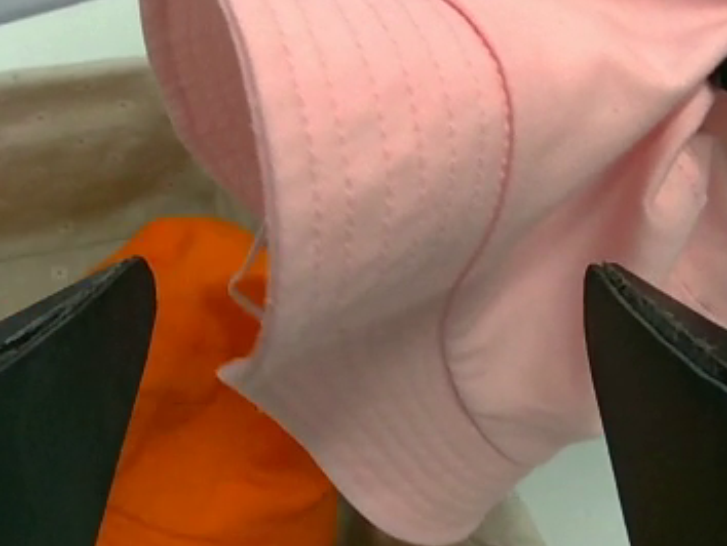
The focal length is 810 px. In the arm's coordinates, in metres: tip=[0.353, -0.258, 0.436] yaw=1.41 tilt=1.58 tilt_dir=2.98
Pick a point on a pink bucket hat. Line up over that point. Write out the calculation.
Pink bucket hat: pixel (450, 130)
Where the gripper would land: (371, 274)
Error right in the image ≈ -0.002 m
Error up in the image ≈ 0.003 m
Image right, in the arm's axes = (cos(yaw), sin(yaw)) = (cos(1.41), sin(1.41)) = (0.160, 0.987)
Image up, in the arm's axes = (-sin(yaw), cos(yaw)) = (-0.987, 0.160)
Move = error right · image right + error up · image up = -0.002 · (0.160, 0.987) + 0.003 · (-0.987, 0.160) = (-0.003, -0.001) m
Goal = tip + move = (0.353, -0.258) + (-0.003, -0.001) = (0.350, -0.259) m
Distance to move = √((-0.003)² + (-0.001)²) = 0.003 m
Lined up before moving (within 0.02 m)? 0.003 < 0.02, so yes
